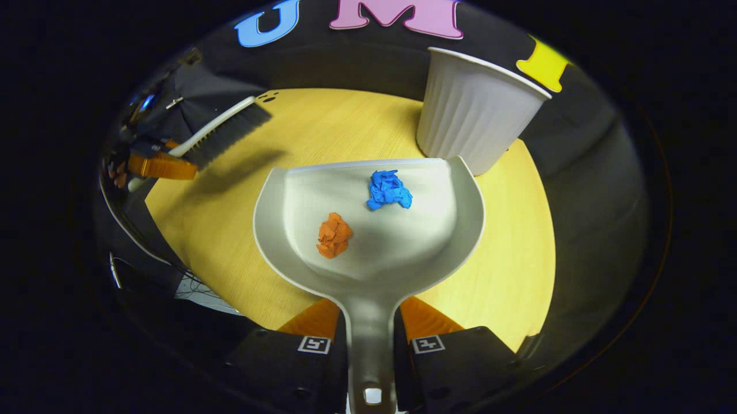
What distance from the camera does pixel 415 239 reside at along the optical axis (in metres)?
0.16

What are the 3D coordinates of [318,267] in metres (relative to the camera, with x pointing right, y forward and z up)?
(-0.045, 0.153, -0.057)

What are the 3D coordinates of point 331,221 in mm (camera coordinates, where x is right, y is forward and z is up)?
(-36, 171, -11)

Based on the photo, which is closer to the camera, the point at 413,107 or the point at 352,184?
the point at 352,184

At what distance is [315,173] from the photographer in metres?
0.19

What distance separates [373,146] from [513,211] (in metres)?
0.24

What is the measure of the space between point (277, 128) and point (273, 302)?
0.34 metres

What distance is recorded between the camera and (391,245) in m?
0.16

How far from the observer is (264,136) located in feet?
0.95

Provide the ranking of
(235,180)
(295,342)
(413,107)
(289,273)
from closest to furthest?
(295,342)
(289,273)
(235,180)
(413,107)

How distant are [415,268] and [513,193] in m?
0.22

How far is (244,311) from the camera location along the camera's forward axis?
137 millimetres

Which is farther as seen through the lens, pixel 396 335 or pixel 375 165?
pixel 375 165

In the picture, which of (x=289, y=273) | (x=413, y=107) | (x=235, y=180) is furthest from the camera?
(x=413, y=107)

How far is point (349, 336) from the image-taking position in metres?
0.07

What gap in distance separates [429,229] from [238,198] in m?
0.25

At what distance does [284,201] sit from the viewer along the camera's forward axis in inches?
7.13

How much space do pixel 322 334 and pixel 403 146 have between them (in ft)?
0.92

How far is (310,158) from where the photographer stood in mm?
251

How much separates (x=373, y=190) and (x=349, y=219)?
3.9cm

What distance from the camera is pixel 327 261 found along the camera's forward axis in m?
0.16

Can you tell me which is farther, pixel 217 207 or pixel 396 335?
pixel 217 207

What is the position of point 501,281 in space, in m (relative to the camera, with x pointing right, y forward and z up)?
(0.149, 0.155, -0.090)
